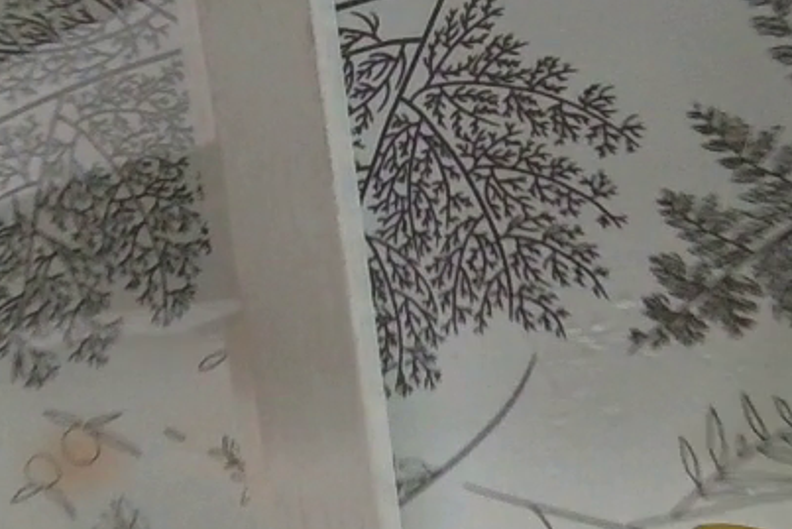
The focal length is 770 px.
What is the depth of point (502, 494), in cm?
11.4
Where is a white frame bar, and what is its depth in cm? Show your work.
Position in the image: (305, 345)
Edges: (238, 283), (365, 266)
Apparent span = √((365 − 238)² + (283 − 266)²) = 128 px
Real span ≈ 2.0 cm
Distance from the camera = focal length × real span / apparent span = 770 × 2.0 / 128 = 12.0 cm
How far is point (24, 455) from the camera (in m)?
0.13
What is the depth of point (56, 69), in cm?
12.0
